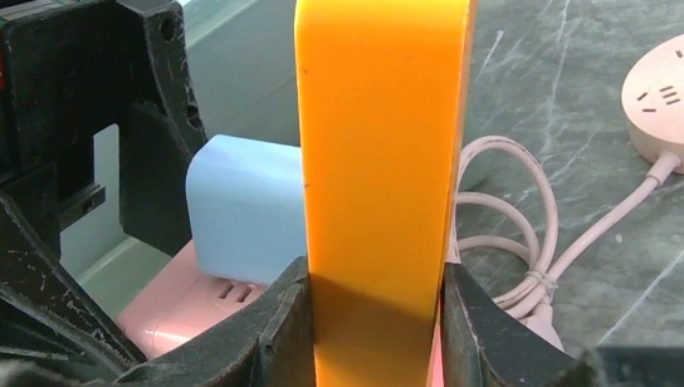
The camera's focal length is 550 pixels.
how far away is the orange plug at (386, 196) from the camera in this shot 11.1 centimetres
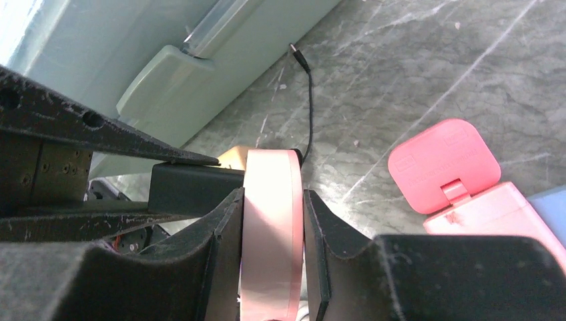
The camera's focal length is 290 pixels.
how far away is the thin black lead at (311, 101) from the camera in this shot 31.4 centimetres
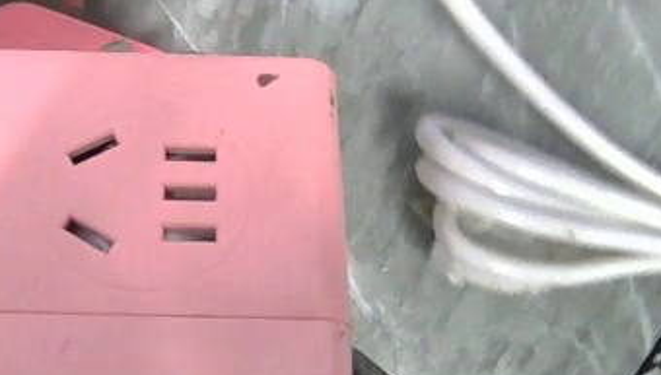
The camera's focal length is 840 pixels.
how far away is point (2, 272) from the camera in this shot 11.0 centimetres
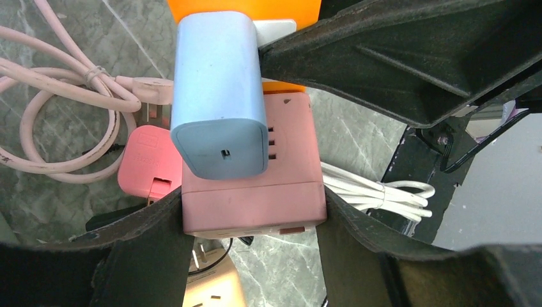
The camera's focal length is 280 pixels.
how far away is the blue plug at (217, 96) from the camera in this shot 8.0 centimetres
